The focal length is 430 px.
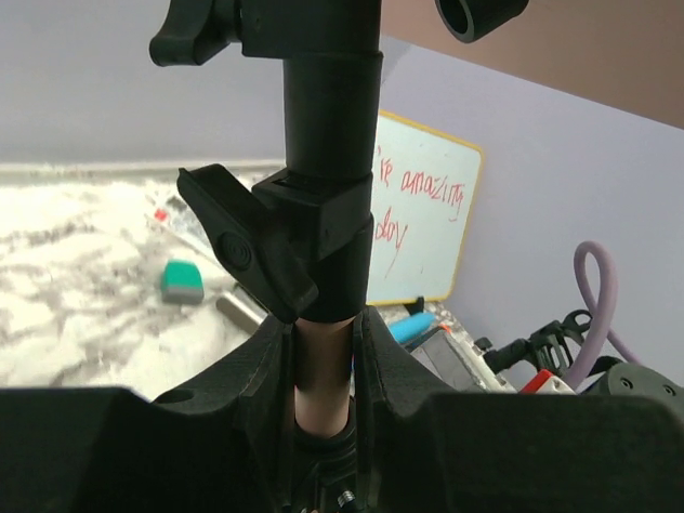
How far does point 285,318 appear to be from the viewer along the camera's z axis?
92mm

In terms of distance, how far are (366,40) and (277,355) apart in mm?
72

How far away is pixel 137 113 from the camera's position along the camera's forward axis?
552 millimetres

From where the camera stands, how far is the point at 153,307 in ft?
1.549

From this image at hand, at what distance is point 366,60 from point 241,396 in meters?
0.070

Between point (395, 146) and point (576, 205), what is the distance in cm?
32.2

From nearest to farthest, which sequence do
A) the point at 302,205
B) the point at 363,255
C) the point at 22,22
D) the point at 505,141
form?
the point at 302,205, the point at 363,255, the point at 22,22, the point at 505,141

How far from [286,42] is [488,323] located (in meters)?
0.795

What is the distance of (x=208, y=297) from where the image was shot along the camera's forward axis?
1.717 feet

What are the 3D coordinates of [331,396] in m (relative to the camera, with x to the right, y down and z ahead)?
(-0.003, 0.045, 0.136)

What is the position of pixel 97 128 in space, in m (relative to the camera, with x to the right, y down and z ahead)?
(-0.307, -0.161, 0.533)

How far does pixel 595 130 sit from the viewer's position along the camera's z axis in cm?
64.5

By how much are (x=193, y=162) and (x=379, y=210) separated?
312 mm

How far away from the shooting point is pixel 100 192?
53.6 centimetres

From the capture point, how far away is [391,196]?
0.625m

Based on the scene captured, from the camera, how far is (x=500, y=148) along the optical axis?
2.421ft

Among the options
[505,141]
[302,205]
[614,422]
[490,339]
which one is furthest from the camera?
[490,339]

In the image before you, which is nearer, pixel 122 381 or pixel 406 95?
pixel 122 381

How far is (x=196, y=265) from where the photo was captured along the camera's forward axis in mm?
519

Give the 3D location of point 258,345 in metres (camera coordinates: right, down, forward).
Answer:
(-0.020, 0.021, 0.101)

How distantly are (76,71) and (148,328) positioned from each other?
0.289 metres

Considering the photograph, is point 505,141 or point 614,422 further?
point 505,141

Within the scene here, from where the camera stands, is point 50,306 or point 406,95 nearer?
point 50,306
